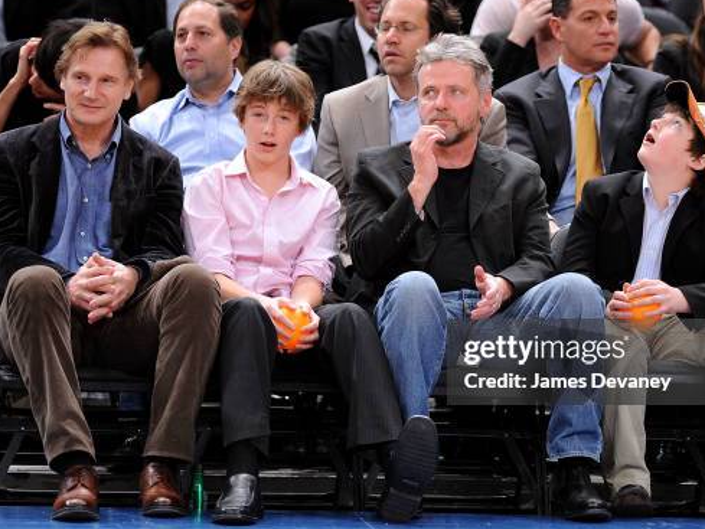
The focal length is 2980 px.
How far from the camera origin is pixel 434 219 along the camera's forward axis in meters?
9.90

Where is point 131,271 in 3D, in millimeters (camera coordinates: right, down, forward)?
(-689, 23, 9303)

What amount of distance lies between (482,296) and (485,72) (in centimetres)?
96

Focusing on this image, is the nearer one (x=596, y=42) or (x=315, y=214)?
(x=315, y=214)

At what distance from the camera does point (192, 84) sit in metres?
11.7

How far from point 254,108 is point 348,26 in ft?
10.3

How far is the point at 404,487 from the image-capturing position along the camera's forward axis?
352 inches

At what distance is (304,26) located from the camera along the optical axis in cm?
1460

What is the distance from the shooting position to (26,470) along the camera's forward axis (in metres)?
10.2

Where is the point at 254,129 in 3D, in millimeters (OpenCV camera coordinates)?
(-330, -456, 10020)

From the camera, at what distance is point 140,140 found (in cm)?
986

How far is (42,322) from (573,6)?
163 inches

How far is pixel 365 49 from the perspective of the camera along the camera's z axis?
13.0 m

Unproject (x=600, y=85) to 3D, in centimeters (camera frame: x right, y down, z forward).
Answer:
(101, -73, 1210)

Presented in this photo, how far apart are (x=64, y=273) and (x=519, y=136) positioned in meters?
2.96

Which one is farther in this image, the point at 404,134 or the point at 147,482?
the point at 404,134

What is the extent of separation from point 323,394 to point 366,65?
12.1ft

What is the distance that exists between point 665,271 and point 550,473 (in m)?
0.79

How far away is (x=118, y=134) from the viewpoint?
9795 millimetres

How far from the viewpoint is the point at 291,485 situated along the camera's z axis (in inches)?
392

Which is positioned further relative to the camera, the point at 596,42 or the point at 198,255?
the point at 596,42
